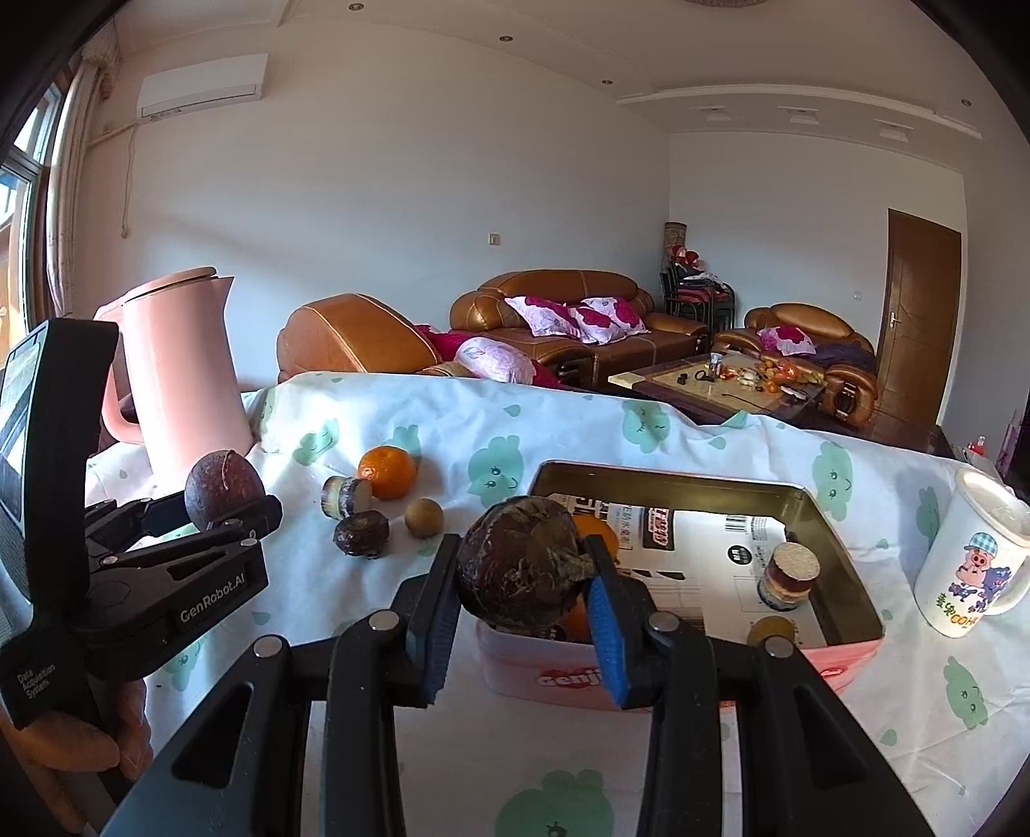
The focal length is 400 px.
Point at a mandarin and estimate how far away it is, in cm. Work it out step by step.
Location: (387, 474)
Edges: (376, 498), (397, 447)
Apparent size = √((397 − 376)² + (498 − 447)²) = 55 px
Real size ≈ 4.5 cm
Depth = focal length × real size ÷ apparent size = 400 × 4.5 ÷ 55 = 32.7 cm
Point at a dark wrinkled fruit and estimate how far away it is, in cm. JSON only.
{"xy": [361, 535], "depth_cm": 23.7}
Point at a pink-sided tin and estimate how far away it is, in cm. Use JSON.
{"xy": [807, 523], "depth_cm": 22.3}
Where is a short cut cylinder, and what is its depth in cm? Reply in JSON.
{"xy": [789, 573], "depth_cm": 18.1}
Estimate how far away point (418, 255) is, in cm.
236.0
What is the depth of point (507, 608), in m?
0.099
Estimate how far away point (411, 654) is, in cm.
6.9
